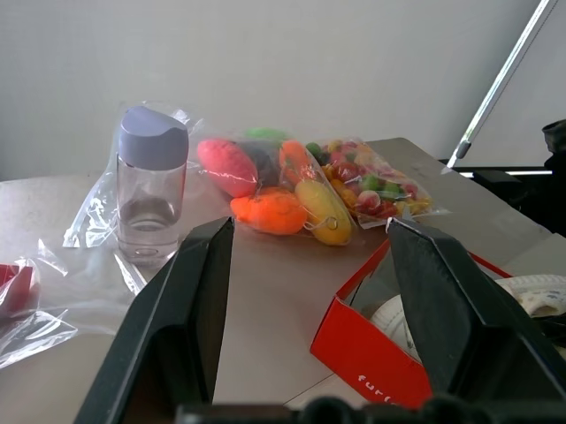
What's the range from the camera to the lilac-capped bottle near (149, 191) in cm? Roughly is fine. Answer in a sentence.
It's about 32 cm away.

Could you tell me how far apart the lilac-capped bottle near (149, 191) and pixel (554, 291) really are in cm? Roughly is fine. Tell me briefly.
Straight line: 34 cm.

Is pixel (367, 203) nearer the camera than pixel (353, 324) is? (yes/no)
no

Tell me the distance between pixel (397, 338) and pixel (367, 203). Measure in cm. Roughly is fine. Tell me briefly.
roughly 24 cm

